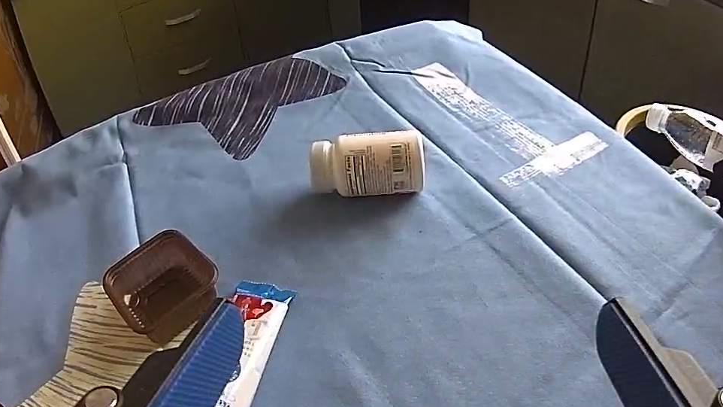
(1) After exchanging the two side halves of this picture, would the right half contain the part of the bin at (x=630, y=119)?
Solution: no
(2) Would turning the camera right swing it away from or toward the bin at (x=630, y=119)?
Solution: toward
(3) For someone being photographed and looking back at this camera, is the brown plastic tray at (x=160, y=285) on their right or left?
Solution: right
